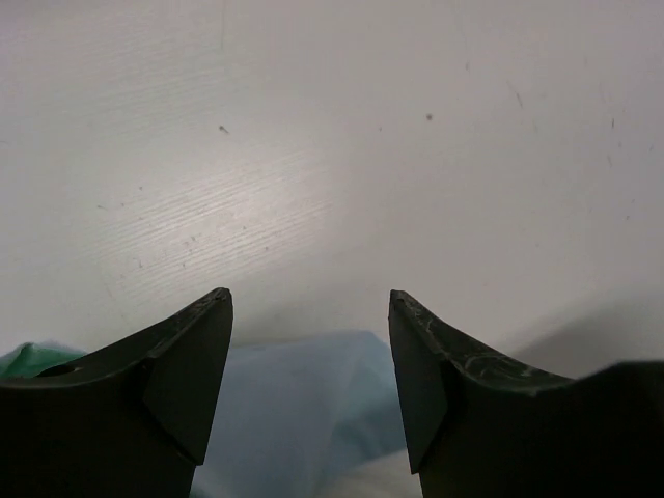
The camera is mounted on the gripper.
**Question:** If you measured straight from the spot at pixel 178,255 to the spot at pixel 471,298 with a ruler, what would you get in cm?
**Answer:** 28.9cm

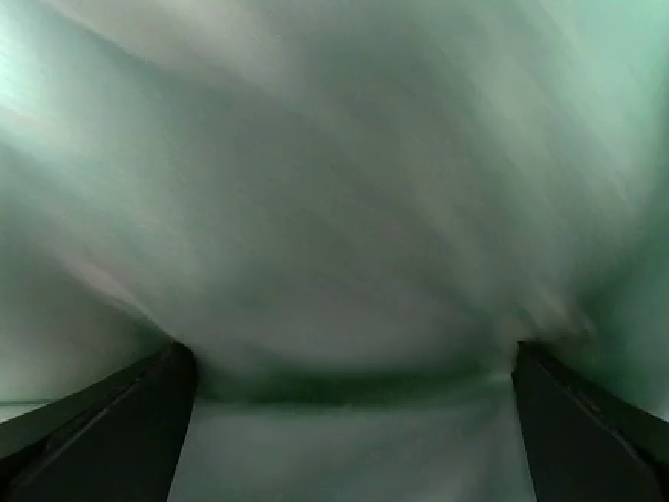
**Question:** If you measured straight from the spot at pixel 288,485 to the spot at pixel 643,464 with a ruler, what would you get in cm?
**Answer:** 10.0cm

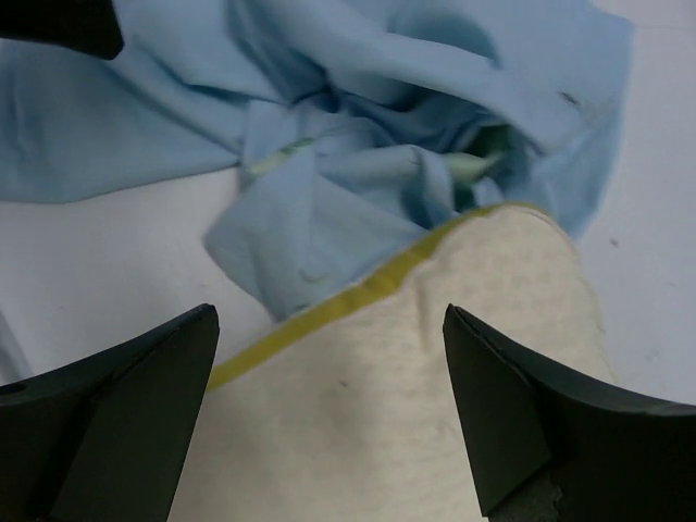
**Question:** If you measured straight from the spot at pixel 163,333 to the spot at pixel 77,332 with a ruler, what would you get in cm?
**Answer:** 25.3cm

